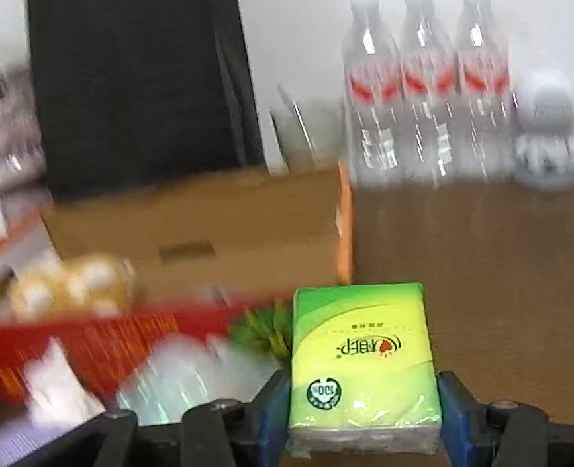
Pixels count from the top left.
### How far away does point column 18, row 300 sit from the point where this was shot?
approx. 35 cm

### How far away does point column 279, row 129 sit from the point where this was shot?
approx. 58 cm

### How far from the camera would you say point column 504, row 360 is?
approx. 26 cm

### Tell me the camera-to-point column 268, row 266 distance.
approx. 44 cm

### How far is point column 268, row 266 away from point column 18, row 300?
approx. 22 cm

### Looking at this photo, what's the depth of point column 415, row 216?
approx. 49 cm

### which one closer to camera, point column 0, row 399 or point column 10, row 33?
point column 0, row 399

